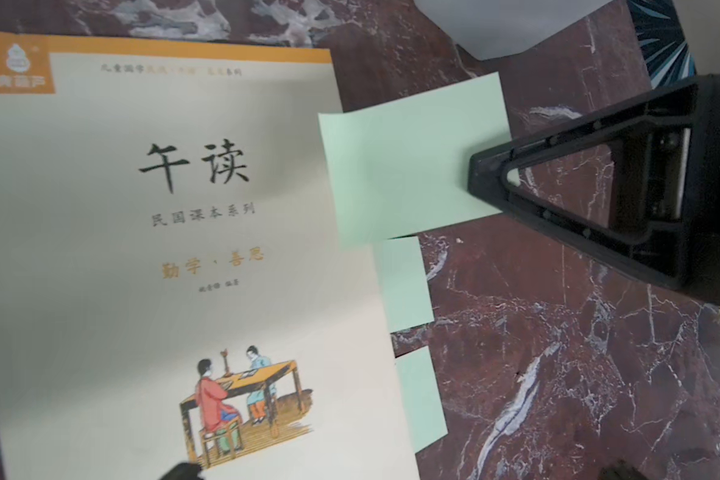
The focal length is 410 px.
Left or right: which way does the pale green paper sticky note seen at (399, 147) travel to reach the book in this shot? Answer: left
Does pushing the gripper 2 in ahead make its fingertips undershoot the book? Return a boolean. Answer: true
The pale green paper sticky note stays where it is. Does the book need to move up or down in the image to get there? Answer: up
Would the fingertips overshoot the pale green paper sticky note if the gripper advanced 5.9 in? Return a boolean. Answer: true
